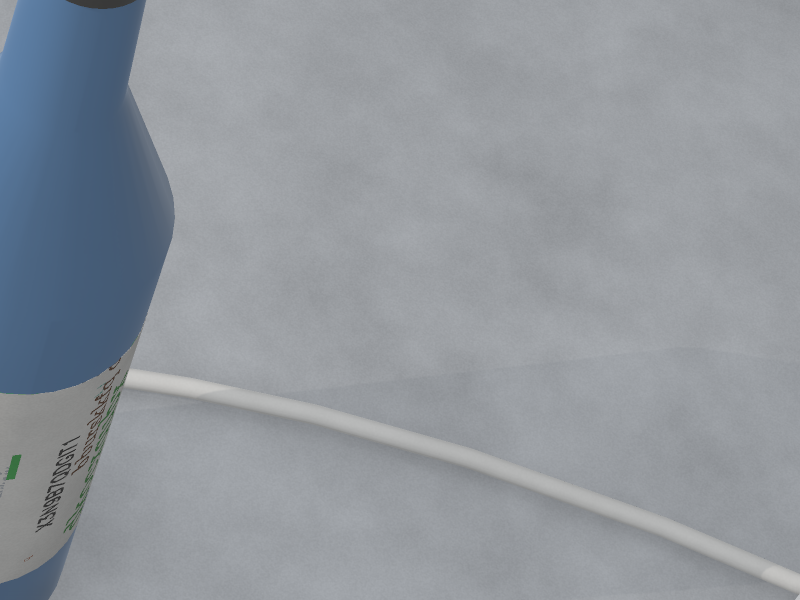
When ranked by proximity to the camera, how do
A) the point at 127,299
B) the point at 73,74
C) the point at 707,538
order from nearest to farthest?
1. the point at 73,74
2. the point at 127,299
3. the point at 707,538

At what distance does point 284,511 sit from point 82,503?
10.2 centimetres

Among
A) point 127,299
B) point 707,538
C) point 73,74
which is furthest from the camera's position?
point 707,538

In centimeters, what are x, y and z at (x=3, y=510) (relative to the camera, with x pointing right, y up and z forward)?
(-11.2, -6.0, 79.8)

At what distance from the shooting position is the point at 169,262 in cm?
96.6

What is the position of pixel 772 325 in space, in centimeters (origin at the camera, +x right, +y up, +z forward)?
(13.5, -0.9, 101.8)

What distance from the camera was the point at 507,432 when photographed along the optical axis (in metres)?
0.963

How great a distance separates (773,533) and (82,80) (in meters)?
0.383

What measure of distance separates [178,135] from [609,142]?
164 mm

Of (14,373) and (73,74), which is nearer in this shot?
(73,74)

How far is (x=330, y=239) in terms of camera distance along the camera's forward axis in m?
0.989

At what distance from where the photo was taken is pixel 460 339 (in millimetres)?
980

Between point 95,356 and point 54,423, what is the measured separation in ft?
0.101

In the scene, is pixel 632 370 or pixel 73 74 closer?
pixel 73 74

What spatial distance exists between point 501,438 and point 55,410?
0.240 metres

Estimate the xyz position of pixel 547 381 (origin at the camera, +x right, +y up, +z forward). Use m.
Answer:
(0.051, -0.028, 0.979)

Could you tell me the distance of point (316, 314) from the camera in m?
0.970

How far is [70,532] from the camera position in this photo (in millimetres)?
847

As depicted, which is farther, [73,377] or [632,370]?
[632,370]

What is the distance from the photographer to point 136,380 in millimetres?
929

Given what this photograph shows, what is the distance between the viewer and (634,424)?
38.52 inches

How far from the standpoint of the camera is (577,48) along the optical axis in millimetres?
1069

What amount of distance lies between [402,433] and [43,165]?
0.277 m
